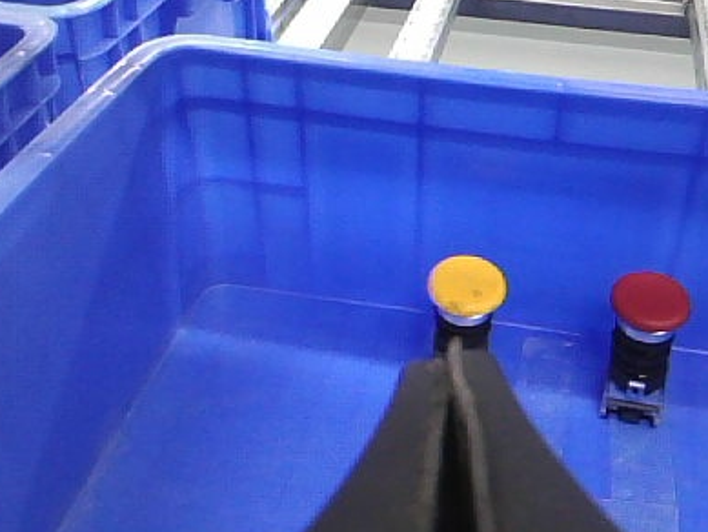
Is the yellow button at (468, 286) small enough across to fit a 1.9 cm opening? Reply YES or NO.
NO

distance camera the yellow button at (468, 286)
42.3 cm

